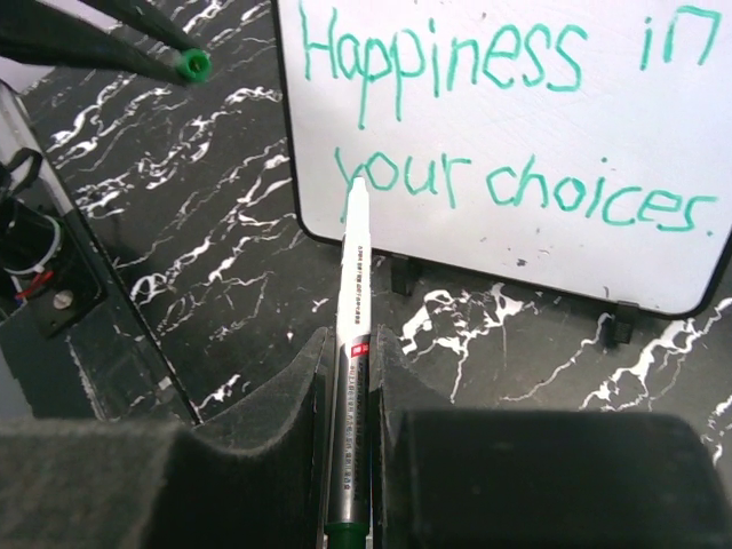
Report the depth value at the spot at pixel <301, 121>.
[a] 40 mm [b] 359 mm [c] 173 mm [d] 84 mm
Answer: b
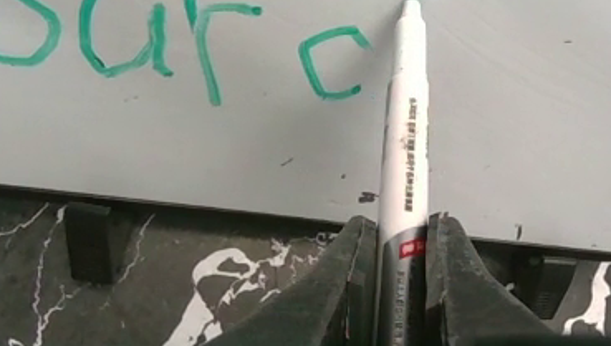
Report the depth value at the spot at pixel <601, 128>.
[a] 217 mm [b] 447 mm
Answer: a
